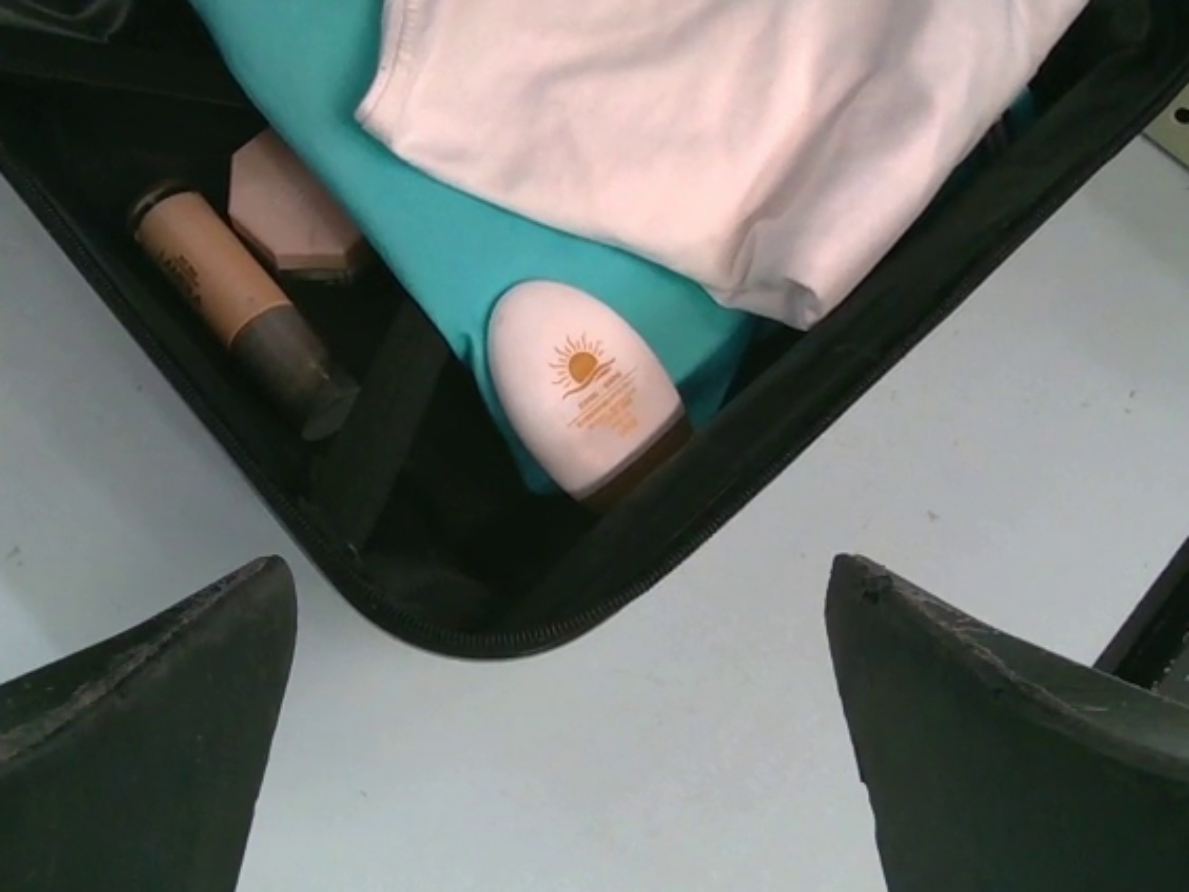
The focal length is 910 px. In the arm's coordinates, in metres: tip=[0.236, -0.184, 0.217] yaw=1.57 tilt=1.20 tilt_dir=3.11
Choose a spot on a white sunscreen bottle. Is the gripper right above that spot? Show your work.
White sunscreen bottle: at (587, 393)
Where the gripper would land: (528, 654)
Gap right in the image ≈ 0.022 m
Gap up in the image ≈ 0.098 m
Image right, in the arm's axes = (cos(yaw), sin(yaw)) = (cos(1.57), sin(1.57)) = (0.001, 1.000)
Image up, in the arm's axes = (-sin(yaw), cos(yaw)) = (-1.000, 0.001)
Move = gap right * image right + gap up * image up = 0.022 * (0.001, 1.000) + 0.098 * (-1.000, 0.001) = (-0.098, 0.022) m
New position = tip + move = (0.236, -0.184) + (-0.098, 0.022) = (0.138, -0.162) m
Length of the move = sqrt((-0.098)^2 + 0.022^2) = 0.100 m
Lined up (within 0.02 m)? 0.100 >= 0.02, so no
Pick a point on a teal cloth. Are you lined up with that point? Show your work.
Teal cloth: at (287, 7)
Where the gripper would land: (528, 654)
Gap right in the image ≈ -0.090 m
Gap up in the image ≈ 0.232 m
Image right, in the arm's axes = (cos(yaw), sin(yaw)) = (cos(1.57), sin(1.57)) = (0.001, 1.000)
Image up, in the arm's axes = (-sin(yaw), cos(yaw)) = (-1.000, 0.001)
Move = gap right * image right + gap up * image up = -0.090 * (0.001, 1.000) + 0.232 * (-1.000, 0.001) = (-0.232, -0.090) m
New position = tip + move = (0.236, -0.184) + (-0.232, -0.090) = (0.004, -0.274) m
Length of the move = sqrt((-0.232)^2 + (-0.090)^2) = 0.249 m
Lined up (within 0.02 m)? 0.249 >= 0.02, so no
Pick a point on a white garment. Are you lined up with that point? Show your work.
White garment: at (724, 112)
Where the gripper would land: (528, 654)
Gap right in the image ≈ 0.076 m
Gap up in the image ≈ 0.215 m
Image right, in the arm's axes = (cos(yaw), sin(yaw)) = (cos(1.57), sin(1.57)) = (0.001, 1.000)
Image up, in the arm's axes = (-sin(yaw), cos(yaw)) = (-1.000, 0.001)
Move = gap right * image right + gap up * image up = 0.076 * (0.001, 1.000) + 0.215 * (-1.000, 0.001) = (-0.215, 0.076) m
New position = tip + move = (0.236, -0.184) + (-0.215, 0.076) = (0.021, -0.108) m
Length of the move = sqrt((-0.215)^2 + 0.076^2) = 0.228 m
Lined up (within 0.02 m)? 0.228 >= 0.02, so no
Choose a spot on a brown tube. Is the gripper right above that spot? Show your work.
Brown tube: at (182, 230)
Where the gripper would land: (528, 654)
Gap right in the image ≈ -0.134 m
Gap up in the image ≈ 0.168 m
Image right, in the arm's axes = (cos(yaw), sin(yaw)) = (cos(1.57), sin(1.57)) = (0.001, 1.000)
Image up, in the arm's axes = (-sin(yaw), cos(yaw)) = (-1.000, 0.001)
Move = gap right * image right + gap up * image up = -0.134 * (0.001, 1.000) + 0.168 * (-1.000, 0.001) = (-0.168, -0.134) m
New position = tip + move = (0.236, -0.184) + (-0.168, -0.134) = (0.068, -0.318) m
Length of the move = sqrt((-0.168)^2 + (-0.134)^2) = 0.215 m
Lined up (within 0.02 m)? 0.215 >= 0.02, so no
